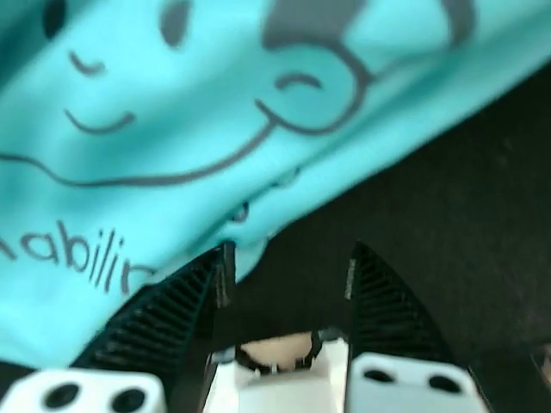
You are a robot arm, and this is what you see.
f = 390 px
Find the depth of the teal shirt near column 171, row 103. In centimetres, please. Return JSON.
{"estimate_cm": 11.3}
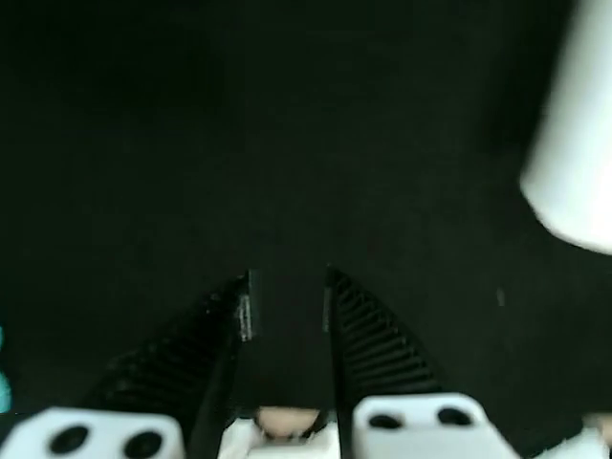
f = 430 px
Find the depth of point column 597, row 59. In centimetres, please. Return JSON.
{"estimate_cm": 16.4}
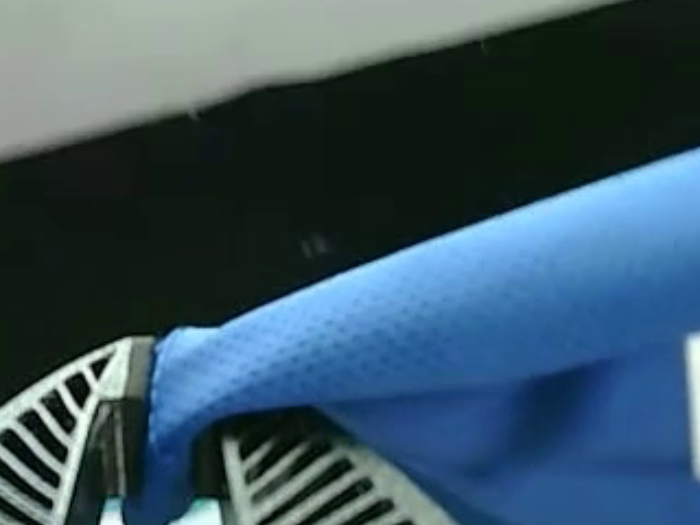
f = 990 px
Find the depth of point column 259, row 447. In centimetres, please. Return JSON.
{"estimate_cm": 11.4}
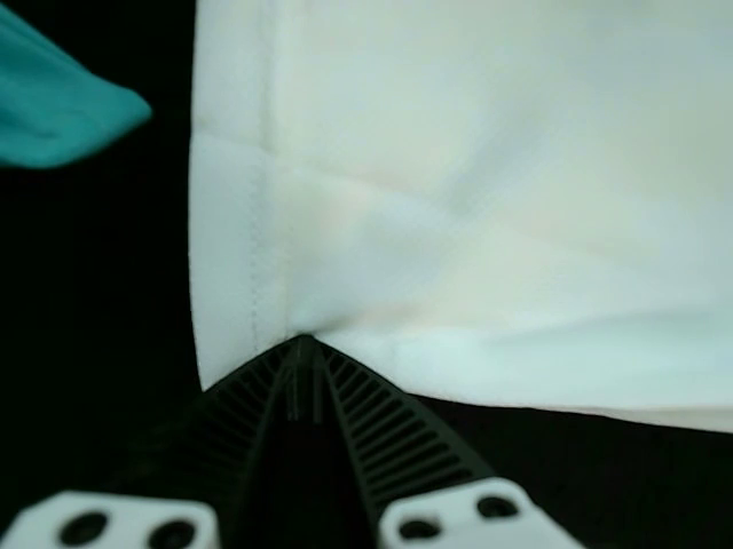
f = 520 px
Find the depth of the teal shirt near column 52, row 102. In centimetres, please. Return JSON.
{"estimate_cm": 12.9}
